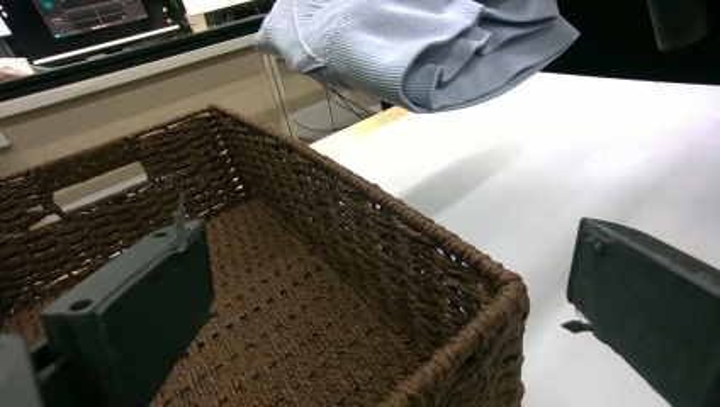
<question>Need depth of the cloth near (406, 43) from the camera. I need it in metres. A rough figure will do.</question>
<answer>0.18 m</answer>
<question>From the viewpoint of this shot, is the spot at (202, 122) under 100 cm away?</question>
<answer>yes</answer>
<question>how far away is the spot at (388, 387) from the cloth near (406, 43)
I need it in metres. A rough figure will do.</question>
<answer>0.19 m</answer>
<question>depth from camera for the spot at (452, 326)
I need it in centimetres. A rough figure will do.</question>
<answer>18 cm</answer>
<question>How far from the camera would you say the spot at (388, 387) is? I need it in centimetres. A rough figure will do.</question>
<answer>22 cm</answer>
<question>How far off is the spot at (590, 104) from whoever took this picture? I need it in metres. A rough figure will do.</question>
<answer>0.53 m</answer>
